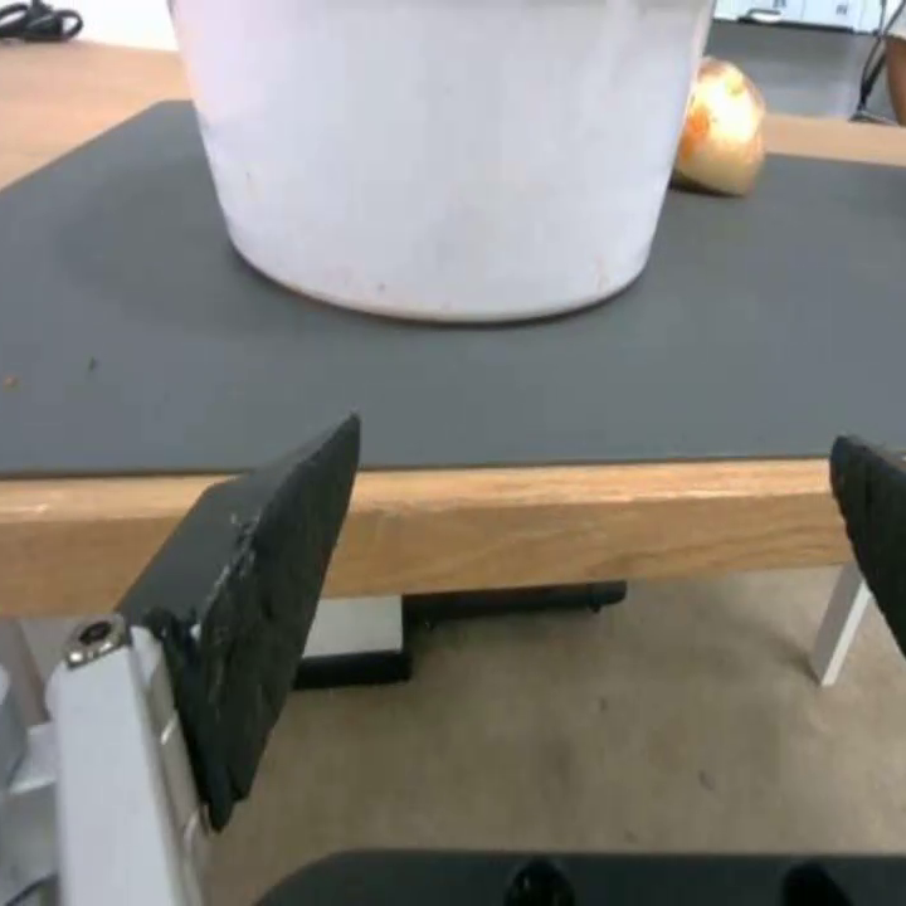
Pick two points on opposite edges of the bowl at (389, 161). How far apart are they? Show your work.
Real span ≈ 18.6 cm
Opposite edges: (208, 161), (673, 161)
Apparent span = 673 − 208 = 465 px
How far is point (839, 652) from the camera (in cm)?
119.4
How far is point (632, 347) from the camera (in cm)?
23.5
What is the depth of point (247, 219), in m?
0.24
